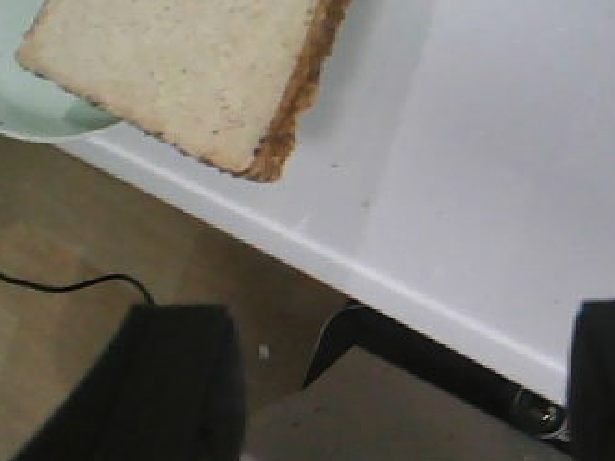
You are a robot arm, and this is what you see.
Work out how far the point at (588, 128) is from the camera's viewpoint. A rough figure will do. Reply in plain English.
The point at (588, 128) lies at roughly 0.24 m from the camera.
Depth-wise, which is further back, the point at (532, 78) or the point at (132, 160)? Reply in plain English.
For the point at (532, 78) versus the point at (132, 160), the deeper object is the point at (132, 160).
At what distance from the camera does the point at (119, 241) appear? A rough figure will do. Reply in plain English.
The point at (119, 241) is at a depth of 1.43 m.
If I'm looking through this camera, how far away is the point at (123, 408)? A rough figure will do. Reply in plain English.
The picture puts the point at (123, 408) at a depth of 0.10 m.
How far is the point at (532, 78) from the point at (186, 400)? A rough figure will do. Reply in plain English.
distance from the point at (532, 78) to the point at (186, 400) is roughly 0.18 m
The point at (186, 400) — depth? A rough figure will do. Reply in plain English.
Measured from the camera, the point at (186, 400) is 0.10 m away.
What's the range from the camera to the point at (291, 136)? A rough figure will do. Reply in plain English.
The distance from the camera to the point at (291, 136) is 0.24 m.
